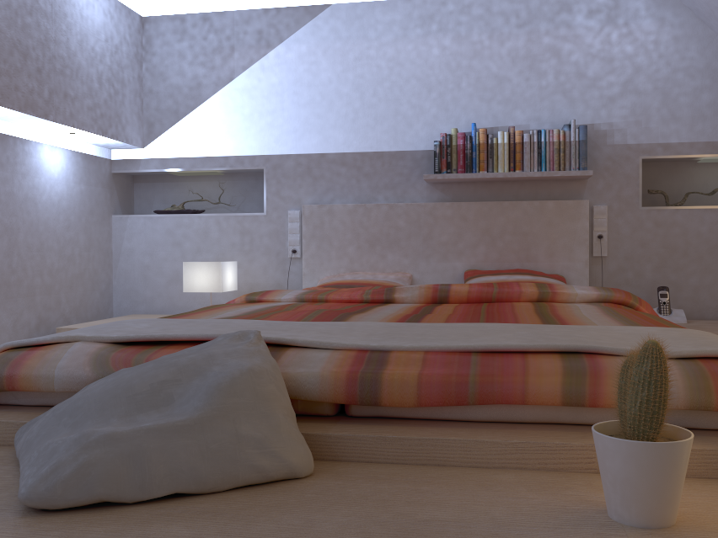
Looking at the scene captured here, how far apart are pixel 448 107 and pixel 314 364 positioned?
3.10 metres

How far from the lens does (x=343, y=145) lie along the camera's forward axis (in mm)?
4503

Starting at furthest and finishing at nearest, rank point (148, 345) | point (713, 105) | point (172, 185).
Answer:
1. point (172, 185)
2. point (713, 105)
3. point (148, 345)

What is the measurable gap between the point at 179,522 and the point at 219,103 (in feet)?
12.6

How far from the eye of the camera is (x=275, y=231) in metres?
4.59

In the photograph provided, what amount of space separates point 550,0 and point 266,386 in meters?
3.60

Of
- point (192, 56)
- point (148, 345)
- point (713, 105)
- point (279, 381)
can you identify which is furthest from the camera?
point (192, 56)

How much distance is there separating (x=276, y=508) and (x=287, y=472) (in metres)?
0.13

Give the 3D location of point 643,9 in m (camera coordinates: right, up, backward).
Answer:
(1.59, 1.45, -4.18)

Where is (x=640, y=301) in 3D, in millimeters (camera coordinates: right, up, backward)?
(1228, -143, -3260)

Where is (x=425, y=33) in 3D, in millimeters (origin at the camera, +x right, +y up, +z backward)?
(395, 1390, -4398)

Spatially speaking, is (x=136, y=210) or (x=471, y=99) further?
(x=136, y=210)

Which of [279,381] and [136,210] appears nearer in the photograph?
[279,381]

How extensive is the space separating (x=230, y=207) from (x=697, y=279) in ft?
9.46

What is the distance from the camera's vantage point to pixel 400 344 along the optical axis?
164cm

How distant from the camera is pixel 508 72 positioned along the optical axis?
14.2ft

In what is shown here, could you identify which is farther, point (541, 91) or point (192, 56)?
point (192, 56)

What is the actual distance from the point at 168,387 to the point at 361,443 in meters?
0.38

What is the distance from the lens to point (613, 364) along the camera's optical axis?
59.1 inches

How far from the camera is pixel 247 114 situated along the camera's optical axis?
15.1ft

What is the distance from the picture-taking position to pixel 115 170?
477cm

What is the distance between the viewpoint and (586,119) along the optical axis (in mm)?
4249

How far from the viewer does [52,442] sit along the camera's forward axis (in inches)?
49.1
